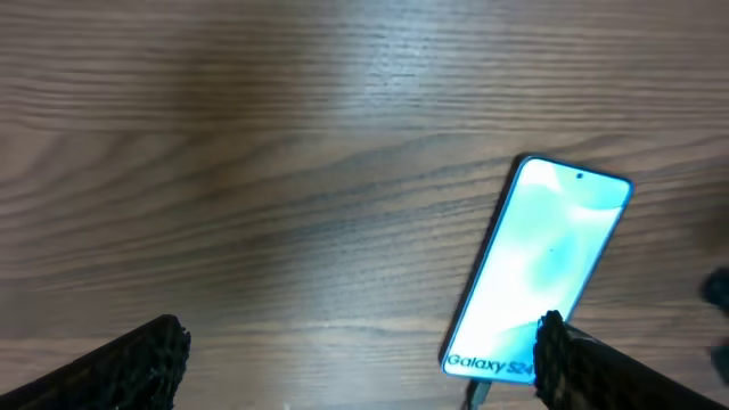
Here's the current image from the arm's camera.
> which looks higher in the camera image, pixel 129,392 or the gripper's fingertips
The gripper's fingertips are higher in the camera image.
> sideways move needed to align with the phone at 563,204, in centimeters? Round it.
About 12 cm to the right, I think.
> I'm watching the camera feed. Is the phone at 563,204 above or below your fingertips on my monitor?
The phone at 563,204 appears above the fingertips in the image.
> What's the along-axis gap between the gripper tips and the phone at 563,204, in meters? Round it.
0.13 m more.
